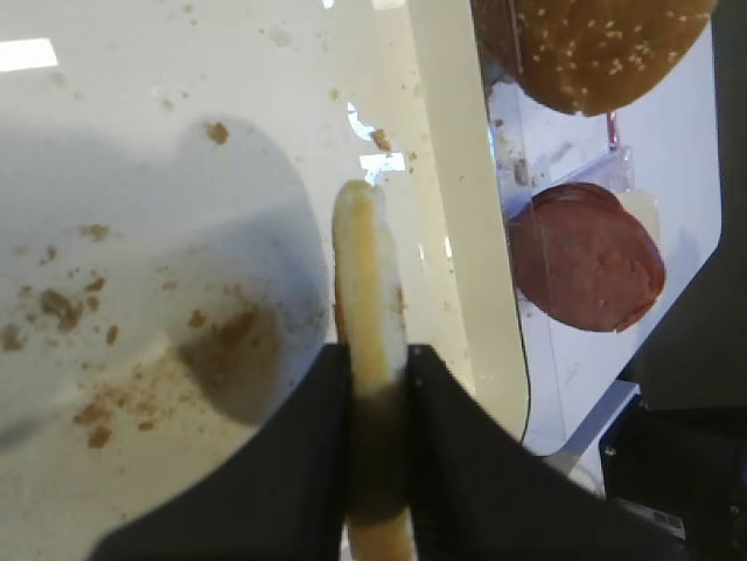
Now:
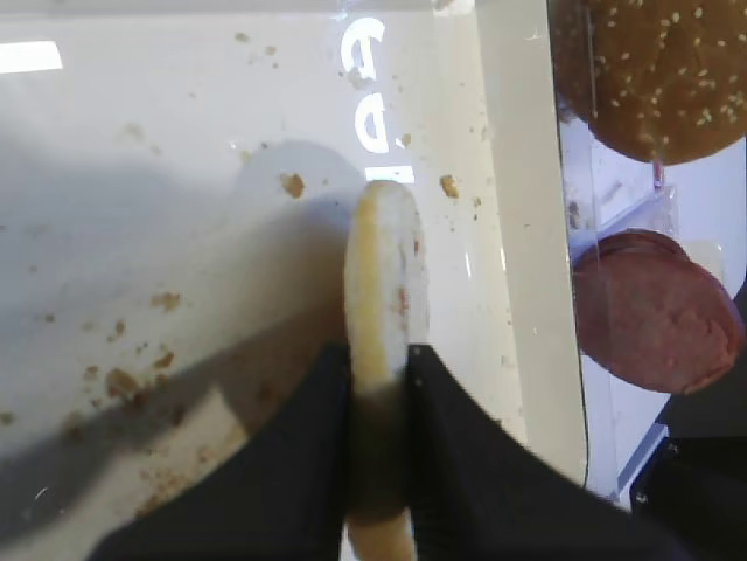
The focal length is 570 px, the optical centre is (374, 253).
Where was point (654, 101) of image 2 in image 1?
[569, 53]
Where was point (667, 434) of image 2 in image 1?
[638, 392]
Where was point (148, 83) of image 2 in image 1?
[69, 36]
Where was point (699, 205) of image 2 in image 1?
[661, 168]
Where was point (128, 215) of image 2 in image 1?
[55, 154]
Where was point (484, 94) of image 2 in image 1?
[415, 54]
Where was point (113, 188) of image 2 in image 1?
[39, 129]
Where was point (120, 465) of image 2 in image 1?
[58, 375]
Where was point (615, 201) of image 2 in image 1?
[566, 161]
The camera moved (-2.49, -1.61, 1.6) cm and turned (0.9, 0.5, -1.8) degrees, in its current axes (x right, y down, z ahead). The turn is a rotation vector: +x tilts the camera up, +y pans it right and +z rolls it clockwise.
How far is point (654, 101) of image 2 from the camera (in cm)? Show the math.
In image 1: (569, 53)
Lens distortion: small
With the camera's turn undone = (569, 53) rotated by (-0.9, -0.5, 1.8) degrees = (568, 70)
Parallax in x = 568 - 654 = -86 px
Pixels from centre = 568 - 374 = 194 px
Depth = (focal length * move right - pixels from centre * move ahead) / parallax = (570 * (-2.49) - 194 * 1.6) / (-86) = (-1419.3 - 310.4) / (-86) = -1729.7 / (-86) = 20.1 cm
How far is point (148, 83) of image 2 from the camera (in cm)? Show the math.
In image 1: (69, 36)
Lens distortion: small
With the camera's turn undone = (69, 36) rotated by (-0.9, -0.5, 1.8) degrees = (71, 36)
Parallax in x = 71 - 148 = -77 px
Pixels from centre = 71 - 374 = -303 px
Depth = (focal length * move right - pixels from centre * move ahead) / parallax = (570 * (-2.49) - (-303) * 1.6) / (-77) = (-1419.3 - (-484.8)) / (-77) = -934.5 / (-77) = 12.1 cm
